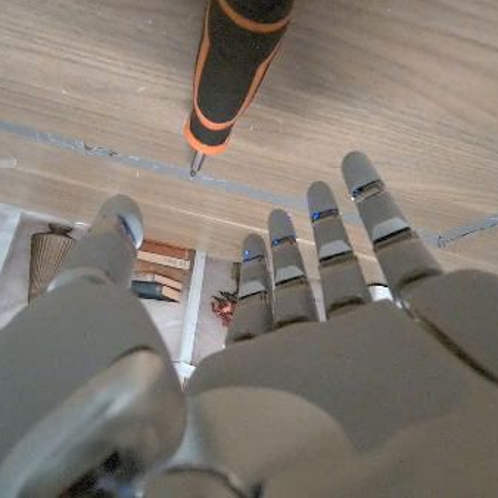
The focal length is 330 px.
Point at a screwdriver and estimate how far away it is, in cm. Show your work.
Position in the image: (236, 71)
Edge pixels: (196, 61), (262, 76)
Size in pixels = sqrt((262 - 196)^2 + (76 - 61)^2) = 68 px
Physical size: about 3.6 cm
Distance = focal length * physical size / size in pixels = 330 * 3.6 / 68 = 17.5 cm
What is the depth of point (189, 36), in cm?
18.3
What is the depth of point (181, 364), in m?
0.527
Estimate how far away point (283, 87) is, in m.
0.204
